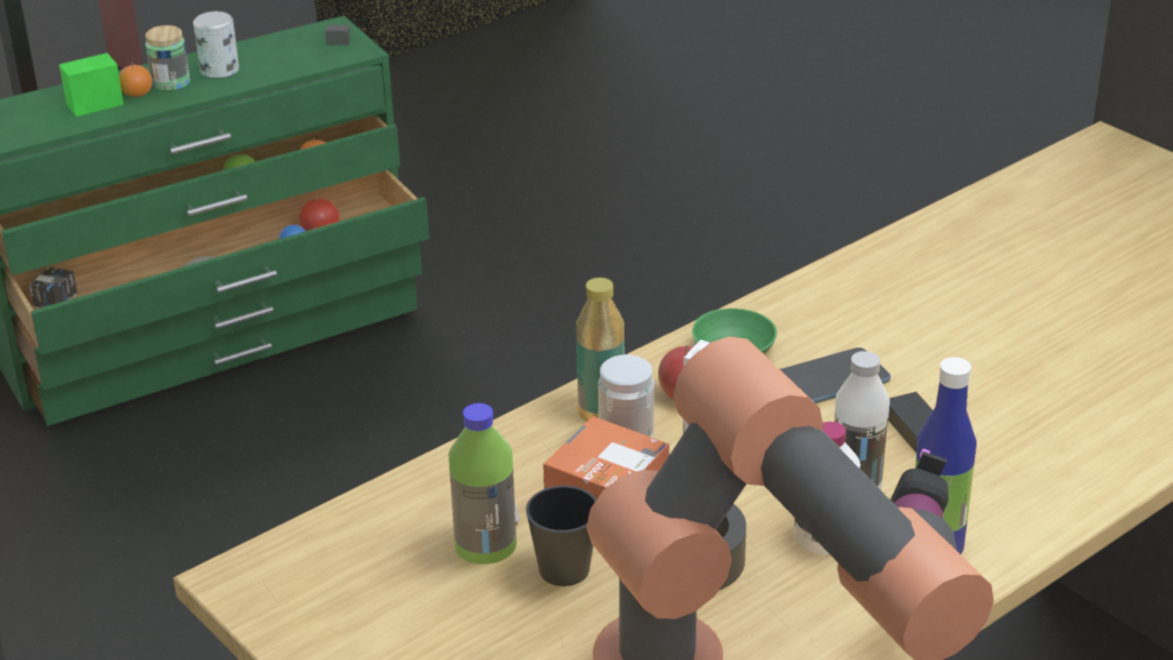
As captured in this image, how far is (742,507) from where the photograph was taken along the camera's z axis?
2.114m

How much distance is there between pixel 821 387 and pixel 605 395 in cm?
29.1

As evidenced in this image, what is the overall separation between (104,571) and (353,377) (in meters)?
0.688

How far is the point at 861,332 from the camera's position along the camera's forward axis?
239.5 centimetres

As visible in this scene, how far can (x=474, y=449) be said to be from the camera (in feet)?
6.474

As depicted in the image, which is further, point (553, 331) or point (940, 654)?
point (553, 331)

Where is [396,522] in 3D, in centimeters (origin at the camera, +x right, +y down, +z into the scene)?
(-20.7, 20.9, 210.3)

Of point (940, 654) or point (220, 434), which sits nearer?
point (940, 654)

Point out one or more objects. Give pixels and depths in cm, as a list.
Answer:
- jar [627, 393]: 214.2 cm

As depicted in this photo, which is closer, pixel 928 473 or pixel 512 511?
pixel 928 473

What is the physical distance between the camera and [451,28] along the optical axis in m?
5.114

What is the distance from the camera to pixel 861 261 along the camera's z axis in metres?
2.532

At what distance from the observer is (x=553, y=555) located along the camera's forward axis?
198.2 cm

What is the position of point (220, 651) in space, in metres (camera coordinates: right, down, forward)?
(-0.604, 0.530, 3.181)

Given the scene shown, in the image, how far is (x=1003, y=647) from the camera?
10.365ft

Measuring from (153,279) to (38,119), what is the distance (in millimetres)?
371

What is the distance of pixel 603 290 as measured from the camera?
2161 mm

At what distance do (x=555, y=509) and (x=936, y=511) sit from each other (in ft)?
1.371
